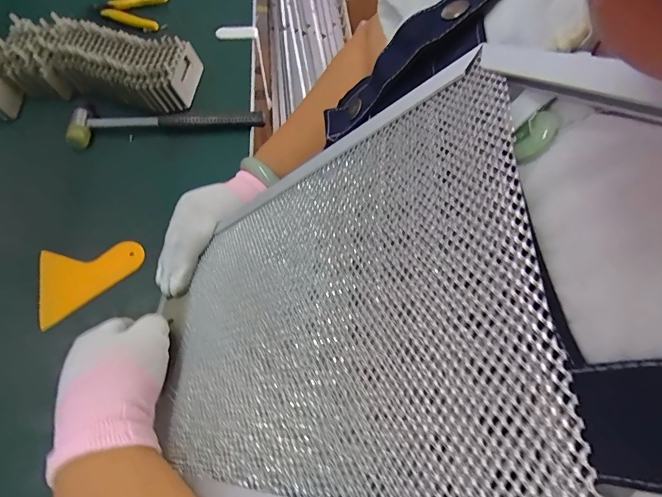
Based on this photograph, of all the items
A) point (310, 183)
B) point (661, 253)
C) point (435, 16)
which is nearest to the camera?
point (661, 253)

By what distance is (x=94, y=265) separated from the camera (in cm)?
38.4

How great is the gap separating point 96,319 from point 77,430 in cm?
18.8

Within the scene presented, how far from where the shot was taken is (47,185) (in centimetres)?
47.7

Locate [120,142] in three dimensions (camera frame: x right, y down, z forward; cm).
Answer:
(-26.3, -13.3, 46.8)

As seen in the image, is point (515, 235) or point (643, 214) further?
point (515, 235)

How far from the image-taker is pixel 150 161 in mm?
495

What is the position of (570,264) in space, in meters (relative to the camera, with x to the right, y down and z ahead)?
(0.076, 0.005, 0.118)

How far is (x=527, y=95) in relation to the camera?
154 mm

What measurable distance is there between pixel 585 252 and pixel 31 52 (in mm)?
607

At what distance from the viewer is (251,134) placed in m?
0.479

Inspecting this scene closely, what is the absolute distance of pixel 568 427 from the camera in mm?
106

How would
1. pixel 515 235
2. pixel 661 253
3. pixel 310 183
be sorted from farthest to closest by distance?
pixel 310 183 > pixel 515 235 > pixel 661 253

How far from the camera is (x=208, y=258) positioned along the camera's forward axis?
33.6 cm

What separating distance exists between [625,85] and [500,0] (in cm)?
9.7

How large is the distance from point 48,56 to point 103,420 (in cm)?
46.5

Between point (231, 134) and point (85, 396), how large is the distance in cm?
35.0

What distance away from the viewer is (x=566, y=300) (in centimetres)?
11.6

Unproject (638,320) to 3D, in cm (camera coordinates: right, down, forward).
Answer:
(8.2, 1.9, 10.0)

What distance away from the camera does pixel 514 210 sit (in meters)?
0.133

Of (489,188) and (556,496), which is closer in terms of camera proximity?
(556,496)

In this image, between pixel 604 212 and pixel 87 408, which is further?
pixel 87 408

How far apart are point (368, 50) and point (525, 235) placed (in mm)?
305
